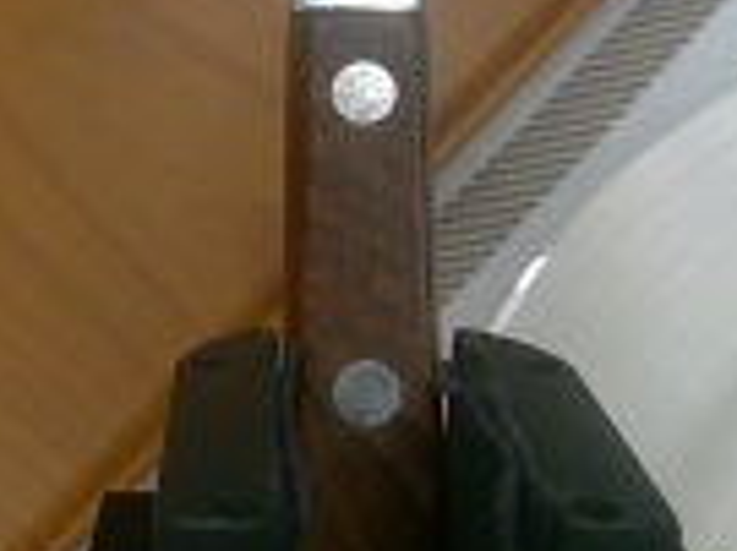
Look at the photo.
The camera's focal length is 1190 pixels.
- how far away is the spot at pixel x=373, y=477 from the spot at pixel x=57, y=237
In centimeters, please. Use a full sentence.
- The spot at pixel x=57, y=237 and the spot at pixel x=373, y=477 are 11.4 cm apart.
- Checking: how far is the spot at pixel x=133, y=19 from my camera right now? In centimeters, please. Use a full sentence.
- The spot at pixel x=133, y=19 is at a depth of 20.8 cm.
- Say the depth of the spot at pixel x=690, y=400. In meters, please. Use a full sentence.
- Measured from the camera, the spot at pixel x=690, y=400 is 0.162 m away.
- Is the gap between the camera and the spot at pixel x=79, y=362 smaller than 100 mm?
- no
